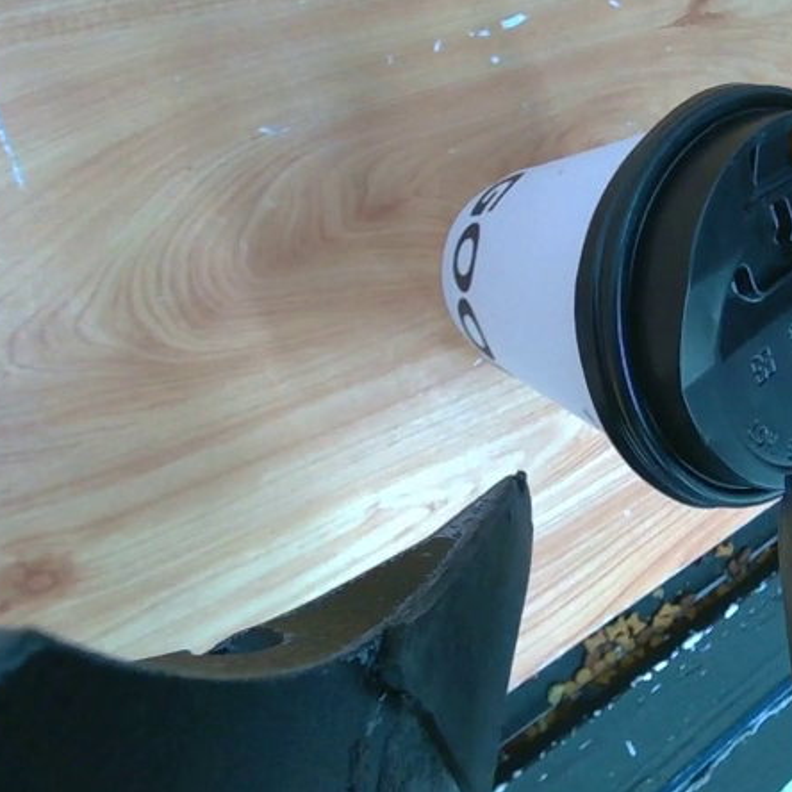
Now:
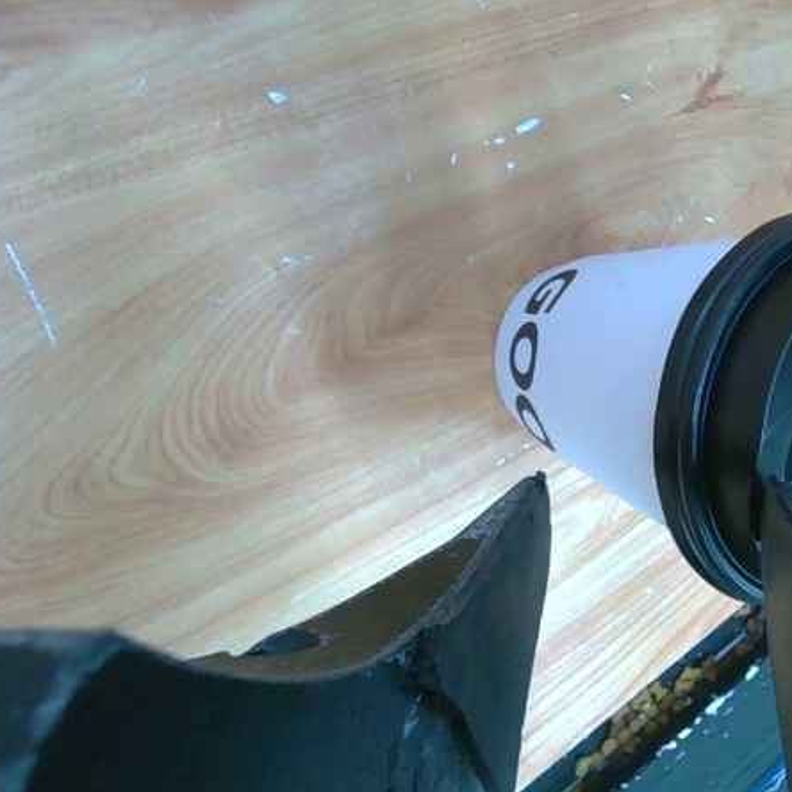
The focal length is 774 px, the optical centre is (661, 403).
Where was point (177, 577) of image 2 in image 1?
[143, 442]
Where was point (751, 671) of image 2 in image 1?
[731, 610]
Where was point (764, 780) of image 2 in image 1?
[741, 723]
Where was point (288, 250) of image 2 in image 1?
[265, 120]
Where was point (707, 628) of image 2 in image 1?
[686, 560]
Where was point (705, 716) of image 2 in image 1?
[682, 650]
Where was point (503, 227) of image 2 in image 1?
[486, 121]
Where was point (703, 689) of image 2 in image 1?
[682, 626]
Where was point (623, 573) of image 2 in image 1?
[600, 491]
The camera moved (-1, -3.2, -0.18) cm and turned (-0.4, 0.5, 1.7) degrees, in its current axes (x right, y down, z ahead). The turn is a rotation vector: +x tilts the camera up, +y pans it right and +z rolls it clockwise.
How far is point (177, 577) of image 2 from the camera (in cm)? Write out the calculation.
In image 1: (143, 442)
Lens distortion: small
Corrected for the turn = (143, 442) rotated by (0.4, -0.5, -1.7) degrees = (135, 452)
Disparity in y = 452 − 577 = -125 px
Pixels from centre = 452 − 403 = 49 px
Depth = (focal length × move down − pixels from centre × move ahead) ÷ disparity = (774 × (-3.2) − 49 × (-0.18)) ÷ (-125) = (-2476.8 − (-8.82)) ÷ (-125) = -2467.98 ÷ (-125) = 19.7 cm
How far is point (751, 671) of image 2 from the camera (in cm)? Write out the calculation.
In image 1: (731, 610)
Lens distortion: small
Corrected for the turn = (731, 610) rotated by (0.4, -0.5, -1.7) degrees = (730, 602)
Disparity in y = 602 − 671 = -69 px
Pixels from centre = 602 − 403 = 199 px
Depth = (focal length × move down − pixels from centre × move ahead) ÷ disparity = (774 × (-3.2) − 199 × (-0.18)) ÷ (-69) = (-2476.8 − (-35.82)) ÷ (-69) = -2440.98 ÷ (-69) = 35.4 cm
